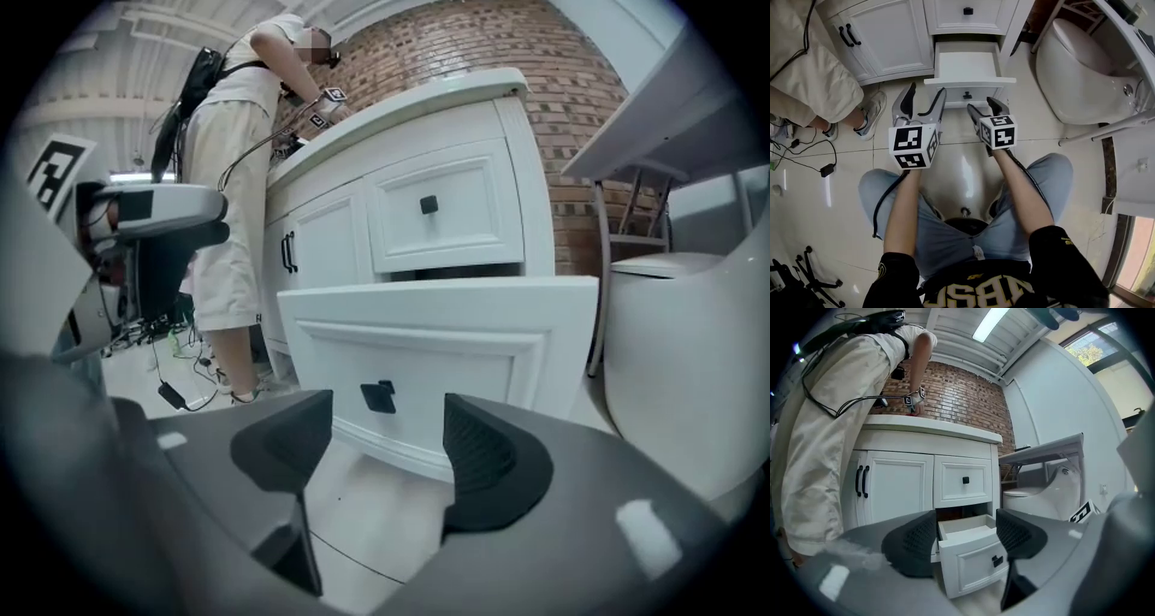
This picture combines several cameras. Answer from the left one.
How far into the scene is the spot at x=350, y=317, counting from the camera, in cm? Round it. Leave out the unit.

15

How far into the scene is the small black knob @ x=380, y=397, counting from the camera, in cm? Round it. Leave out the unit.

16

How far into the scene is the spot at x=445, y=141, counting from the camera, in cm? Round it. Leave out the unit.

25

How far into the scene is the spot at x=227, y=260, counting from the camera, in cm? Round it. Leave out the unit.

36

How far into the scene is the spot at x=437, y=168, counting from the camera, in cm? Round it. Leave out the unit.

27

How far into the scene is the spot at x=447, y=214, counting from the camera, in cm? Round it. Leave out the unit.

29

